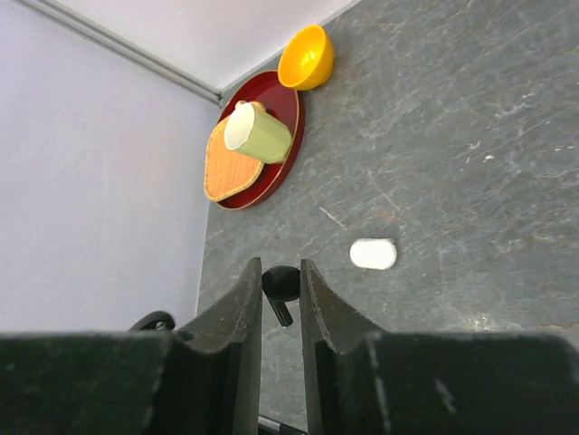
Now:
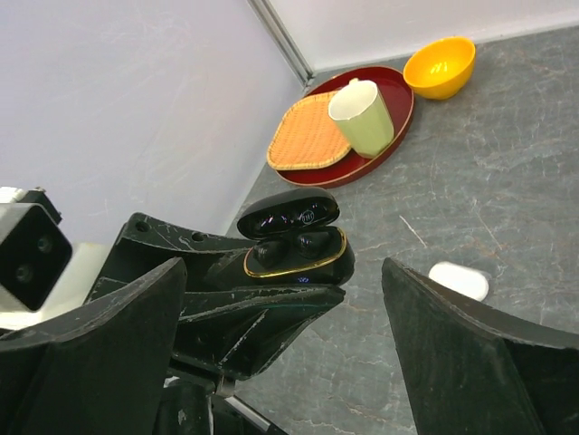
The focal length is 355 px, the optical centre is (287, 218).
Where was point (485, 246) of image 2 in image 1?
[387, 212]
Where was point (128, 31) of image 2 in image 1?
[36, 147]
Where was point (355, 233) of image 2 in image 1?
[292, 235]
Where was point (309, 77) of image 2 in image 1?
[220, 98]
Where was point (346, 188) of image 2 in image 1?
[275, 196]
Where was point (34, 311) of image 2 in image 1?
out of view
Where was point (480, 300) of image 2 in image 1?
[391, 265]
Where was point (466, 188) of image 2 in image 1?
[361, 163]
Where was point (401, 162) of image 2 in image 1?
[307, 157]
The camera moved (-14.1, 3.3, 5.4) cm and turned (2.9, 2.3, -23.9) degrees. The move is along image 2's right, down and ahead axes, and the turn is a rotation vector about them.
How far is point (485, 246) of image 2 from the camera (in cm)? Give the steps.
In image 1: (387, 212)
Lens distortion: small
Corrected for the turn = (387, 212) rotated by (-2.9, -2.3, 23.9) degrees = (363, 267)
Disparity in x = 363 - 485 = -122 px
Pixels from centre = 363 - 287 = 76 px
Depth = (focal length × move right - pixels from centre × move ahead) / disparity = (355 × (-14.1) - 76 × 5.4) / (-122) = (-5005.5 - 410.4) / (-122) = -5415.9 / (-122) = 44.4 cm
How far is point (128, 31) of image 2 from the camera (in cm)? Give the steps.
In image 1: (36, 147)
Lens distortion: small
Corrected for the turn = (36, 147) rotated by (-2.9, -2.3, 23.9) degrees = (66, 64)
Disparity in x = 66 - 128 = -62 px
Pixels from centre = 66 - 287 = -221 px
Depth = (focal length × move right - pixels from centre × move ahead) / disparity = (355 × (-14.1) - (-221) × 5.4) / (-62) = (-5005.5 - (-1193.4)) / (-62) = -3812.1 / (-62) = 61.5 cm
